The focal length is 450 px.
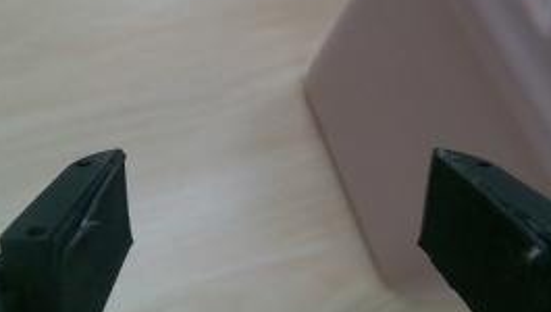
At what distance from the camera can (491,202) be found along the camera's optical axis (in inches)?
3.21

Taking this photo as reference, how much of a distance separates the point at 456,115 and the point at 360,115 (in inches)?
2.34

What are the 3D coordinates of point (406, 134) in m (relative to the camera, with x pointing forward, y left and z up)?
(0.207, -0.057, 0.010)

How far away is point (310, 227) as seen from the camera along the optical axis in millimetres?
245

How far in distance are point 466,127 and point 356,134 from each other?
69mm

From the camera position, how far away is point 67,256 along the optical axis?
6.7 cm

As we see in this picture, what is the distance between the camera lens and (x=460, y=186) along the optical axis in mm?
90

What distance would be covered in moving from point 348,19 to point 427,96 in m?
0.060

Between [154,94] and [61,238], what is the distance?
0.191 m

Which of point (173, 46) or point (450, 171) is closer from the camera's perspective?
point (450, 171)

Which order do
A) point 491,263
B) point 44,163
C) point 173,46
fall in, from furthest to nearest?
1. point 173,46
2. point 44,163
3. point 491,263

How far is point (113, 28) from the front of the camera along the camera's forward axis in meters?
0.256

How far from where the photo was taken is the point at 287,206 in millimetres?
246

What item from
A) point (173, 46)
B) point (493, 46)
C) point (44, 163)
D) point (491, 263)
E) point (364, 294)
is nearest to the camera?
point (491, 263)

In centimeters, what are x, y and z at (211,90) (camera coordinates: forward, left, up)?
(26.0, 3.8, 3.8)

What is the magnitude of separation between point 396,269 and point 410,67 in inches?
4.07

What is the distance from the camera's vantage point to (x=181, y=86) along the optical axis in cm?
25.5

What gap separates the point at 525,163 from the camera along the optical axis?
159 millimetres

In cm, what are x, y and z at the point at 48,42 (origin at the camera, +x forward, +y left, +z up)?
(24.0, 12.7, 6.4)

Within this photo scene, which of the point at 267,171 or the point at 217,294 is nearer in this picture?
the point at 217,294

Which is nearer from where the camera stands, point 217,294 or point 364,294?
point 217,294

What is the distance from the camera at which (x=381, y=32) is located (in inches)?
8.10

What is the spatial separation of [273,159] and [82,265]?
186 millimetres
